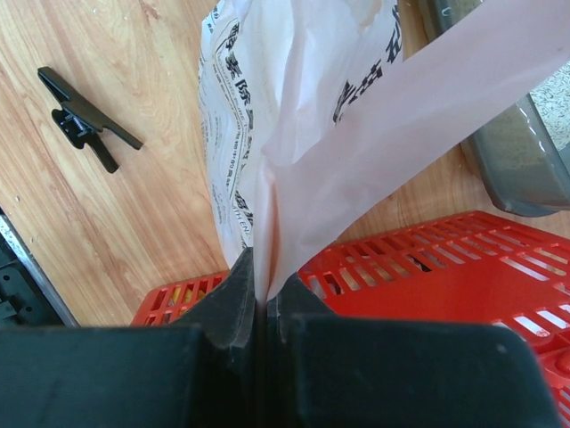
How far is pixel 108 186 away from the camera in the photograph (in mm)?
360

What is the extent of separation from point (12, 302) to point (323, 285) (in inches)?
12.61

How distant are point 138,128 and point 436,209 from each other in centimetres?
32.7

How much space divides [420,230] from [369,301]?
147 millimetres

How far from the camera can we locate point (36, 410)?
1.12 inches

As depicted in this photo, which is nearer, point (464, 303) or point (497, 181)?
point (464, 303)

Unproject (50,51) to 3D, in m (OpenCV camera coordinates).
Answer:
(-0.200, -0.139, 0.311)

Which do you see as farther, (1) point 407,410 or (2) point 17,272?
(2) point 17,272

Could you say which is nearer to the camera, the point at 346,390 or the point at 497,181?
the point at 346,390

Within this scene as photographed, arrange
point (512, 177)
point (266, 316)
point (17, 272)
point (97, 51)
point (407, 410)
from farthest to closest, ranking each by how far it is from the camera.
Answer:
point (17, 272), point (512, 177), point (97, 51), point (266, 316), point (407, 410)

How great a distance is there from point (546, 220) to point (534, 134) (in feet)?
0.69

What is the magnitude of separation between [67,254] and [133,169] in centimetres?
11.5

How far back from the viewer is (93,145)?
327 millimetres

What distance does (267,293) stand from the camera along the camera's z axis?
9.6 cm

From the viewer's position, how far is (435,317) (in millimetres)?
261

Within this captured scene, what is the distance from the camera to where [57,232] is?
0.37 metres

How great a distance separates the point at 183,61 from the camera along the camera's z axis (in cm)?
33.4

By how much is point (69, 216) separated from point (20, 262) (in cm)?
7.2

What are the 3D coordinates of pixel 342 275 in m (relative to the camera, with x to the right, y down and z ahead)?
(0.052, 0.056, 0.352)

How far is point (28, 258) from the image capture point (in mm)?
370

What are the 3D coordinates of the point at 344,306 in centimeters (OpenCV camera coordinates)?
(4.5, 7.1, 29.6)

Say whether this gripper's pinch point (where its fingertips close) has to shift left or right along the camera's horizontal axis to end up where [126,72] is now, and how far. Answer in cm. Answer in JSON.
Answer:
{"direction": "left", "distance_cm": 12.6}

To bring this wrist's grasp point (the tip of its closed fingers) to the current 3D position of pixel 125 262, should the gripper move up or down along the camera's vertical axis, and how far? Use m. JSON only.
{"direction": "down", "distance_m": 0.034}

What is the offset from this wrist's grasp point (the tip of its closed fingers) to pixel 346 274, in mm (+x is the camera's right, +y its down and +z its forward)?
(71, 38, 204)

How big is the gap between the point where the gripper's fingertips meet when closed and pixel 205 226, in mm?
254

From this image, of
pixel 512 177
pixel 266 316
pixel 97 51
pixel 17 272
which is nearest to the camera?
pixel 266 316

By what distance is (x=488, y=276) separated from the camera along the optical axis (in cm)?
29.9
